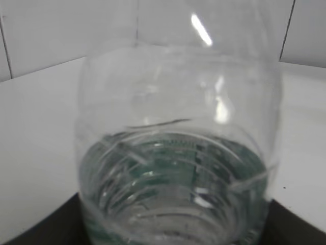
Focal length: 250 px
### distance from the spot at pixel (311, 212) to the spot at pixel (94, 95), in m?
Roughly 0.291 metres

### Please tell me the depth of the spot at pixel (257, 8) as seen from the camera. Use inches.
Roughly 24.6 inches

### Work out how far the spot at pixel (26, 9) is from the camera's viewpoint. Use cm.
Roughly 41.0 centimetres

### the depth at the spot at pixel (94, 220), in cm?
Roughly 9.2 centimetres

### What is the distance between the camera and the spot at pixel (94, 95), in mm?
Roughly 364 millimetres

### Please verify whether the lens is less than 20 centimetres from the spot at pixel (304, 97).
Nope

